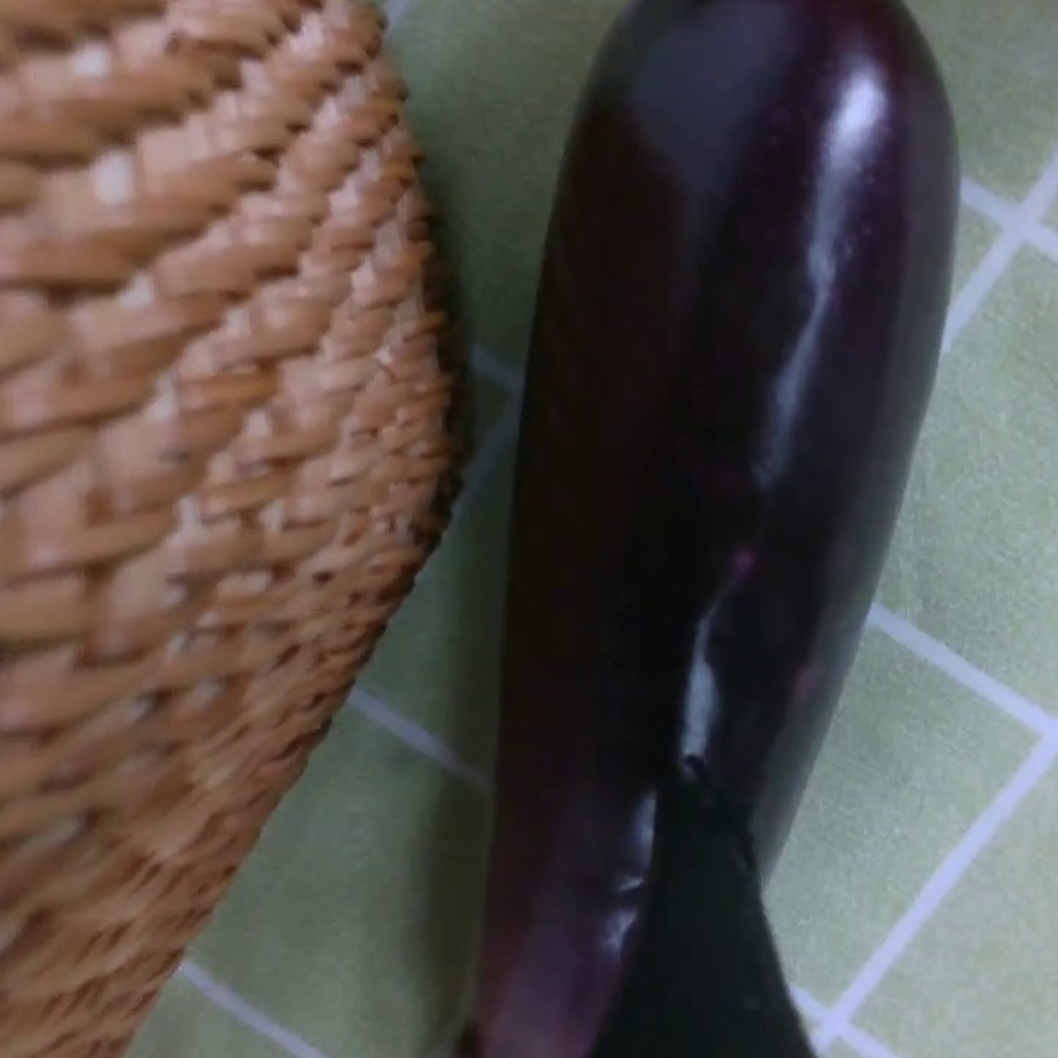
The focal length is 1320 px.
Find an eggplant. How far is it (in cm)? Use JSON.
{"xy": [748, 244], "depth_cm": 12.5}
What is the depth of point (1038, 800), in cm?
16.4
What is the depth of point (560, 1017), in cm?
14.3
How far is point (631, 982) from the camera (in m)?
0.08
